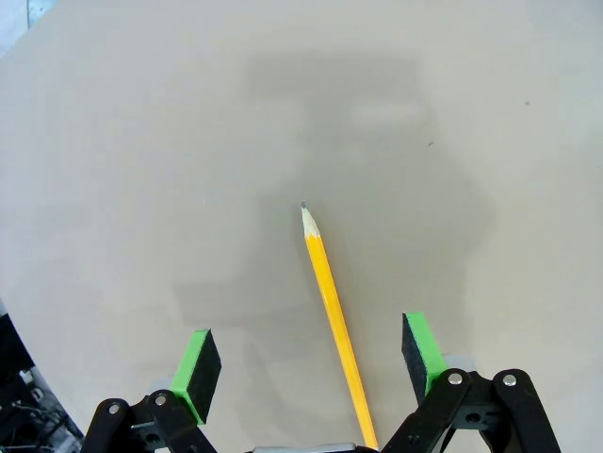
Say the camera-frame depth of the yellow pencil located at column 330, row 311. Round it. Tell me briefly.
Maybe 17 cm.
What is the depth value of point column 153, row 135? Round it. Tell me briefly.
I'd say 16 cm.
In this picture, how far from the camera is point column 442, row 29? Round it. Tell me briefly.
13 cm.
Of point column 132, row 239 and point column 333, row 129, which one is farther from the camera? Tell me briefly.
Point column 132, row 239 is further away.
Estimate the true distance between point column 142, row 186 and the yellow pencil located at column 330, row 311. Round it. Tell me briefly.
Close to 12 cm.
